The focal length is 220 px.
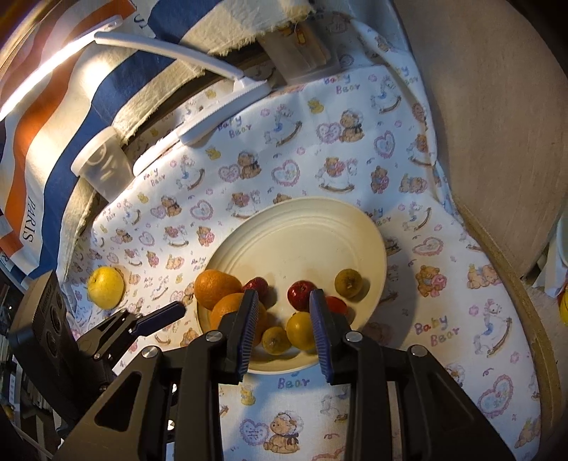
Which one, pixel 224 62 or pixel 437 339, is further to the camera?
pixel 224 62

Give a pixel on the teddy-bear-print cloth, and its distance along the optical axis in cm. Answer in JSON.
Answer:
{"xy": [444, 319], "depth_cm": 13.5}

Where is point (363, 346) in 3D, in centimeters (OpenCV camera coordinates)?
(3.0, 4.1, 7.3)

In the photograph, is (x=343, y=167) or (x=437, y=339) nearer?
(x=437, y=339)

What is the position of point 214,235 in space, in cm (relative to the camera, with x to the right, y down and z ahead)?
(-10.6, -0.5, 32.0)

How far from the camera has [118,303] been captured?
1.101 feet

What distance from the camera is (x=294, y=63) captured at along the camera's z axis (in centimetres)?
19.3

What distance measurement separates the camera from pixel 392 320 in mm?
159

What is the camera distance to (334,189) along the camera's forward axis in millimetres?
253

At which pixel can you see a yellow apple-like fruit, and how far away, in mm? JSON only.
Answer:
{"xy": [105, 287], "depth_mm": 306}

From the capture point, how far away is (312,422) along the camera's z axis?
118 mm

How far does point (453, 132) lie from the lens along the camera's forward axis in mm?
158

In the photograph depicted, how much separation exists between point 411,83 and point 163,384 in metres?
0.299

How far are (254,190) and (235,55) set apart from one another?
23.3 centimetres

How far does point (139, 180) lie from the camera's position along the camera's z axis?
0.843ft

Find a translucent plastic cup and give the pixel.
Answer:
(100,167)

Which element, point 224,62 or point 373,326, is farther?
point 224,62

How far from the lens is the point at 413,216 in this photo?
0.777 ft

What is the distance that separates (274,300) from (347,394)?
11.2 cm

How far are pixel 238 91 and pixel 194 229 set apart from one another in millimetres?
211
